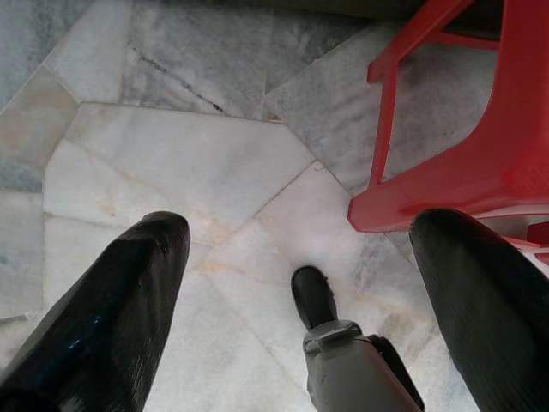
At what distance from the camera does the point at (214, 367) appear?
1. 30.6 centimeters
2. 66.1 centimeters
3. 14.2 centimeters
2.
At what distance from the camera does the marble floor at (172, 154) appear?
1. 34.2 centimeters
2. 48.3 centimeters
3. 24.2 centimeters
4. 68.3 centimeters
4.
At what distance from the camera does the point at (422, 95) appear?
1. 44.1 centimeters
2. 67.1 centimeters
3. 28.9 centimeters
2.
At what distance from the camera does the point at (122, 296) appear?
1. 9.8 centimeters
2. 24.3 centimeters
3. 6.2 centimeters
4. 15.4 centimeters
3.
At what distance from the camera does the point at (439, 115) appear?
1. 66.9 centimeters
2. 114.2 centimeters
1.
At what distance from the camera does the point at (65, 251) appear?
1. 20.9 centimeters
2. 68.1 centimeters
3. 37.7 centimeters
2.
